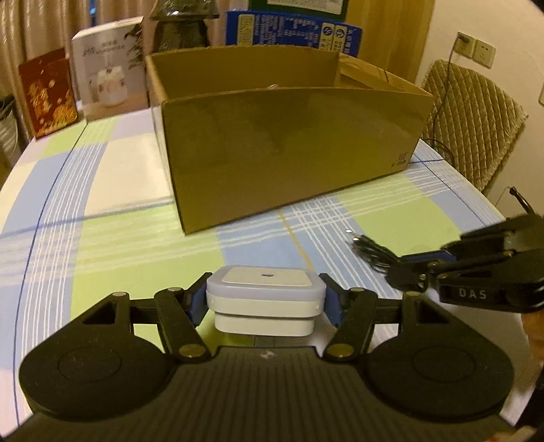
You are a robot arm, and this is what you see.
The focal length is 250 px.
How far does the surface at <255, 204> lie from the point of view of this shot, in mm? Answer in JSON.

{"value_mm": 231}

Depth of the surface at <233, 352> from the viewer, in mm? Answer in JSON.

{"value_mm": 61}

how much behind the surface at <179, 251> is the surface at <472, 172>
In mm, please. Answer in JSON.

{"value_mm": 435}

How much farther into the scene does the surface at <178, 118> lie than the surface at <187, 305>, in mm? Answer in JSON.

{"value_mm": 40}

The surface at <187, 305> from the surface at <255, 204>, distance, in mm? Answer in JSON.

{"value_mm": 144}

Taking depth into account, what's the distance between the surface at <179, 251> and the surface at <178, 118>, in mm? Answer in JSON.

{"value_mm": 110}

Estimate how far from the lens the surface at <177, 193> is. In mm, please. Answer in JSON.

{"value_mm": 176}

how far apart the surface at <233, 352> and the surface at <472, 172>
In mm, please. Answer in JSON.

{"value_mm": 906}

